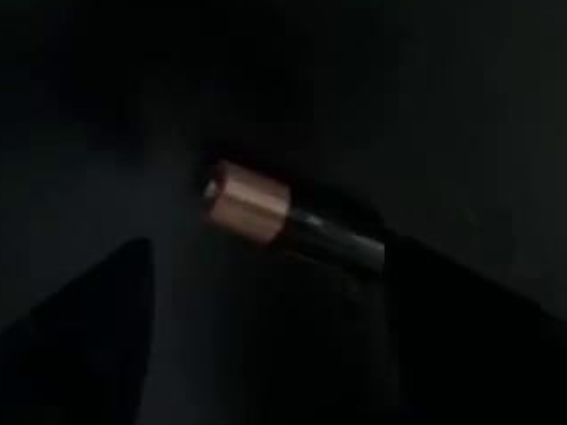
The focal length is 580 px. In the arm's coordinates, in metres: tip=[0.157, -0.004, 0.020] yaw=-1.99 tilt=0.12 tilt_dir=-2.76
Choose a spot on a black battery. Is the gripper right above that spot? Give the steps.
Black battery: at (291, 216)
Spot straight below the gripper: (245, 204)
Gap right in the image ≈ 0.011 m
Gap up in the image ≈ -0.004 m
Image right, in the arm's axes = (cos(yaw), sin(yaw)) = (cos(-1.99), sin(-1.99)) = (-0.407, -0.913)
Image up, in the arm's axes = (-sin(yaw), cos(yaw)) = (0.913, -0.407)
Move = gap right × image right + gap up × image up = 0.011 × (-0.407, -0.913) + (-0.004) × (0.913, -0.407) = (-0.008, -0.008) m
New position = tip + move = (0.157, -0.004) + (-0.008, -0.008) = (0.149, -0.012) m
Distance to move = √((-0.008)² + (-0.008)²) = 0.011 m
Lined up (within 0.02 m)? 0.011 < 0.02, so yes
